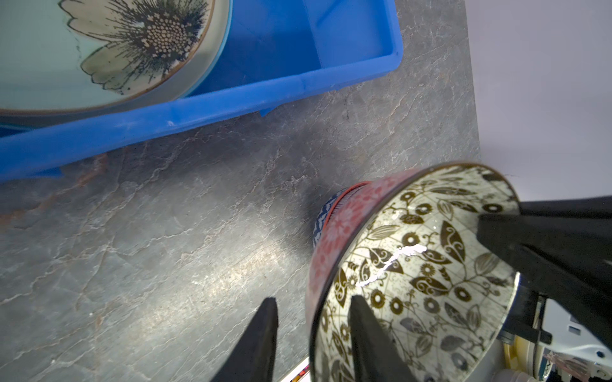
I'd like the distance from the camera to the spot at (384, 361).
0.061 m
In three-dimensional space, how far apart are the spot at (384, 361) and the spot at (279, 218)?
0.187 m
Tell me the distance from the viewpoint to the spot at (437, 312).
0.134 m
Can you tell me whether the spot at (333, 70) or the spot at (334, 22) is closer to the camera?
the spot at (333, 70)
Tell me the distance between the camera and the spot at (437, 206).
0.123 m
Using depth, how far is the spot at (333, 70) from the spot at (437, 206)?
0.105 m
How far does the spot at (279, 218) lie from the point of view of this shot?
0.239 m
